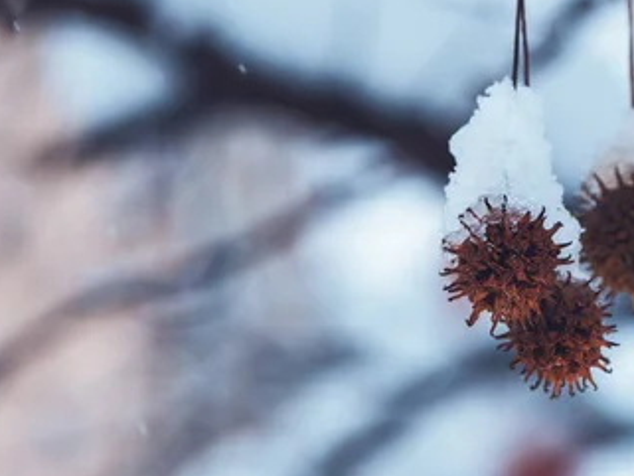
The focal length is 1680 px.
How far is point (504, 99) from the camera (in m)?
0.35
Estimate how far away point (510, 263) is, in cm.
36.3
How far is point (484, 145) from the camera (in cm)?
35.5
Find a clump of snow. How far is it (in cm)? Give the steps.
Pixel: (506, 162)
Endpoints: (490, 85), (575, 261)
Apparent size = √((575 − 490)² + (261 − 85)²) = 195 px
Physical size ≈ 4.1 cm
Depth = focal length × physical size ÷ apparent size = 1680 × 4.1 ÷ 195 = 35.3 cm
